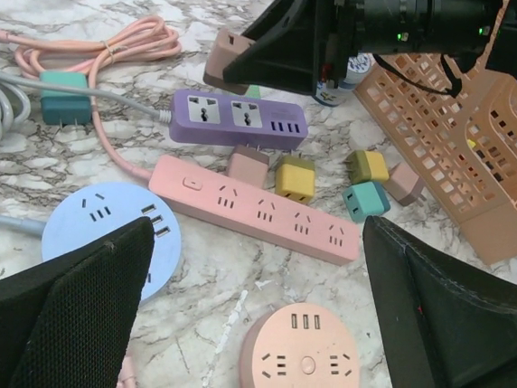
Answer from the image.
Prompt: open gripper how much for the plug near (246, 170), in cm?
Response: Something like 4.1 cm.

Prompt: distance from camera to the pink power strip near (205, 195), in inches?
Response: That's 14.8 in.

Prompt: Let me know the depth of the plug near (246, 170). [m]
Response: Roughly 0.413 m from the viewpoint.

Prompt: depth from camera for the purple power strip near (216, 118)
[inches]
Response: It's roughly 16.6 in from the lens.

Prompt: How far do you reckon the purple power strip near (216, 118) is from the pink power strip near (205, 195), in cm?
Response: Roughly 9.2 cm in a straight line.

